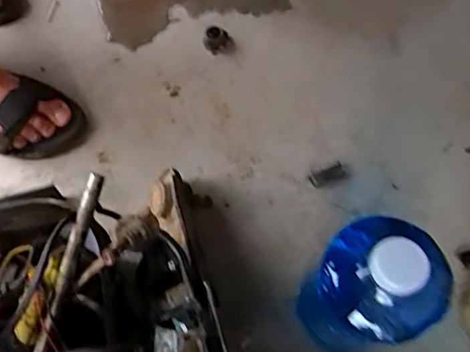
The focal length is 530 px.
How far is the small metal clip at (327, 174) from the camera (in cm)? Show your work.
Edges: (309, 182), (344, 168)
True span ≈ 4.9 cm
Span in pixels = √((344 - 309)² + (182 - 168)²) = 38 px
Depth = focal length · true span / span in pixels = 530 · 4.9 / 38 = 68.3 cm
